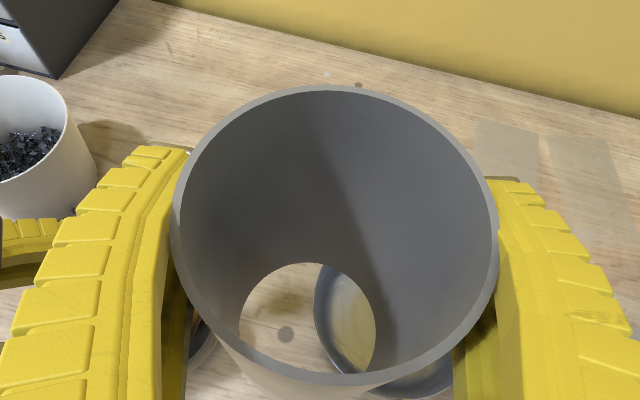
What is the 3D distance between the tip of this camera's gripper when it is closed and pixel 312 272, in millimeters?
235

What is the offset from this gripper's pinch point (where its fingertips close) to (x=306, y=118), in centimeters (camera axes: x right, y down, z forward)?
(-0.8, -3.5, -0.4)

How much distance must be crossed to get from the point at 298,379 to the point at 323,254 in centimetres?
16.6

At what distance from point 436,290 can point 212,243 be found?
0.274 feet

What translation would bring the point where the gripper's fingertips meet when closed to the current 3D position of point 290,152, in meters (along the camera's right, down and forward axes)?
(-0.015, -0.025, 0.011)

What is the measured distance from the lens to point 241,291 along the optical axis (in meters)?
0.23

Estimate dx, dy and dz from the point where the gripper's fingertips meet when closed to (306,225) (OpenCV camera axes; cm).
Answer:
(-1.1, 0.7, 7.4)

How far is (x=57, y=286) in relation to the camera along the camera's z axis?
3.05 inches

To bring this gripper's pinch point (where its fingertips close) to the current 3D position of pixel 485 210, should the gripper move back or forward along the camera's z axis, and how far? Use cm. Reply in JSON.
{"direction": "back", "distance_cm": 3.0}

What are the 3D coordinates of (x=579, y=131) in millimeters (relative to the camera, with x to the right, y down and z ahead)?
(299, -79, 476)

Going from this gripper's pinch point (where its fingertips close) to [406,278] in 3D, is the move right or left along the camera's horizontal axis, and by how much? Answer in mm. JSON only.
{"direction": "right", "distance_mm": 36}

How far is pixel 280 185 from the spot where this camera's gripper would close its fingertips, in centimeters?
3.8

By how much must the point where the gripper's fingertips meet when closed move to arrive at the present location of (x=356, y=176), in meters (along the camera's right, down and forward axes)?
(0.012, -0.016, 0.026)

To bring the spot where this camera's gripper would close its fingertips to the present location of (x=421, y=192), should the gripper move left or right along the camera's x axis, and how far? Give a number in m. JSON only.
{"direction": "right", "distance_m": 0.034}

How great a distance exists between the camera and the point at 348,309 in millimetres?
353

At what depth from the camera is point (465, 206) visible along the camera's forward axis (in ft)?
0.42

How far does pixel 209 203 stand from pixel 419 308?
0.09m

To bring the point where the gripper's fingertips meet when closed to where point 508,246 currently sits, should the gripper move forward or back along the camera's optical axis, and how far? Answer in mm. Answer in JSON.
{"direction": "back", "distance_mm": 41}

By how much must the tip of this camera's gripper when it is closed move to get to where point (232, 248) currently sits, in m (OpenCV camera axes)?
(-0.042, 0.015, 0.037)

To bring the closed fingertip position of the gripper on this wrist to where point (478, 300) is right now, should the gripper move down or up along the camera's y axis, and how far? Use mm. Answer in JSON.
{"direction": "down", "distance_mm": 18}
